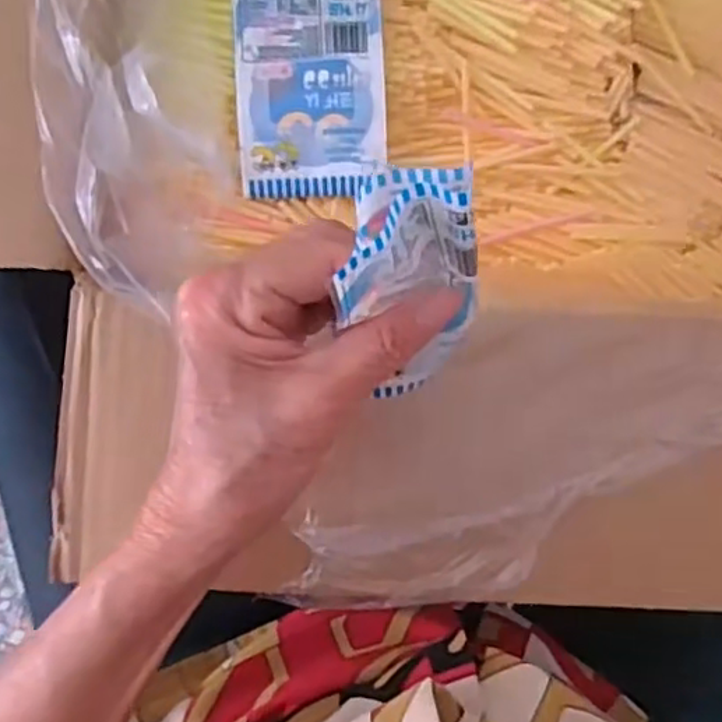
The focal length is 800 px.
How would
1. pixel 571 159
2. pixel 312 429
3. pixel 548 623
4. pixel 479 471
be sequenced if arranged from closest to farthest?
pixel 312 429
pixel 479 471
pixel 571 159
pixel 548 623

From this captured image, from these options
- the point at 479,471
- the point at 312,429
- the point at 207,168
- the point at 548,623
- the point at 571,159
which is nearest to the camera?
the point at 312,429

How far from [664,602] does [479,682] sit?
0.485ft

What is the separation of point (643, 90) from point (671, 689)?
13.69 inches

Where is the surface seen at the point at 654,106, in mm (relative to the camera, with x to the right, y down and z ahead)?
(151, -131, 413)

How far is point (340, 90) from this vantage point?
1.237 ft

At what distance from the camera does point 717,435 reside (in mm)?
331

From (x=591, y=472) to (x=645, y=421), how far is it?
0.109 feet

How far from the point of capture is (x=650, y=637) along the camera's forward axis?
0.484m

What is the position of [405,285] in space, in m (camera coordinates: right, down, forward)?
(0.014, -0.023, 0.242)

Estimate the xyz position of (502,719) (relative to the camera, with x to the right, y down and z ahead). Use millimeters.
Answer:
(55, 141, 314)

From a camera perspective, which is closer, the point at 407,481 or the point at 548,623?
the point at 407,481

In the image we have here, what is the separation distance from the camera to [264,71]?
1.241 feet

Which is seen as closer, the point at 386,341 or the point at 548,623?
the point at 386,341

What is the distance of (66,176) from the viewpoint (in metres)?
0.320

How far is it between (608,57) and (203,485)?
0.970 feet

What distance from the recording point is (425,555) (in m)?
0.336

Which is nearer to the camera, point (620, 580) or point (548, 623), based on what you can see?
point (620, 580)

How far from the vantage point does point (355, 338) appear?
0.254 metres

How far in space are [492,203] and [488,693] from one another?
9.07 inches

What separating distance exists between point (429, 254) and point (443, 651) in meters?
0.172

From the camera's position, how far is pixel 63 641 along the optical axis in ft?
0.882

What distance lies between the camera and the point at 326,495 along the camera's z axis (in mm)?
336
